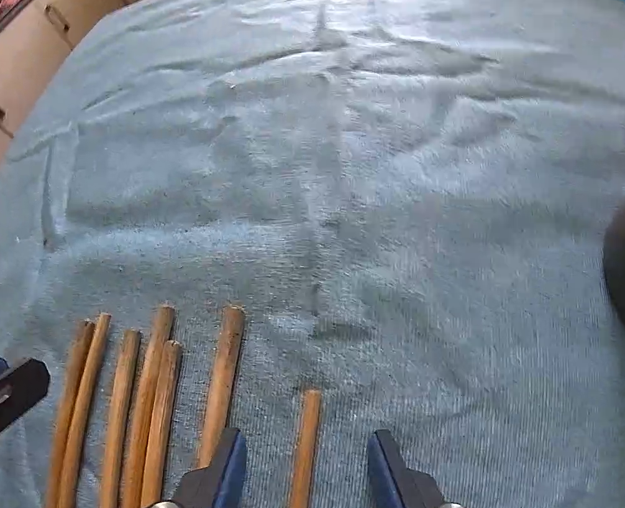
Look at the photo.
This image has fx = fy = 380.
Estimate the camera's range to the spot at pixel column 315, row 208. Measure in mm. ~162mm
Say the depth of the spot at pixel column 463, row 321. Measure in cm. ~13.0cm
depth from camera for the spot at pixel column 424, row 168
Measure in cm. ~16.1cm
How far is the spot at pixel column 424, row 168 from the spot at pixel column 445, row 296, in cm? ~6.0cm
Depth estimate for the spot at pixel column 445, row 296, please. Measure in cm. ~13.5cm
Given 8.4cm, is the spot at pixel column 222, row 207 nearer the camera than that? no
